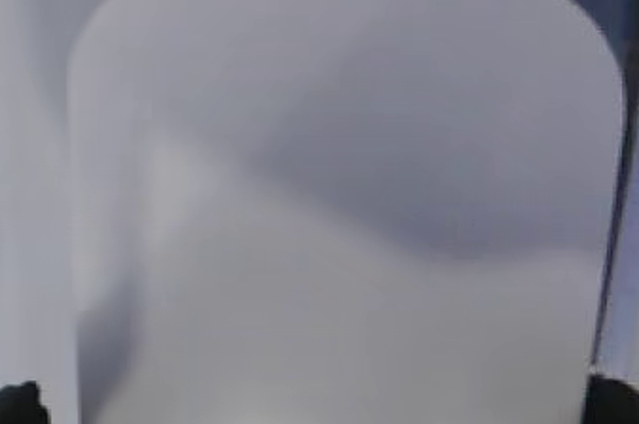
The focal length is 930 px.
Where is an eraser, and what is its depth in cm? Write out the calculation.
Position in the image: (338, 339)
Opposite edges: (80, 348), (592, 348)
Apparent span = 592 - 80 = 512 px
Real span ≈ 6.1 cm
Depth = focal length · real span / apparent span = 930 · 6.1 / 512 = 11.1 cm
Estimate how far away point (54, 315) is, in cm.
15.6
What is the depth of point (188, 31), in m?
0.103
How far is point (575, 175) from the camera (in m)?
0.104
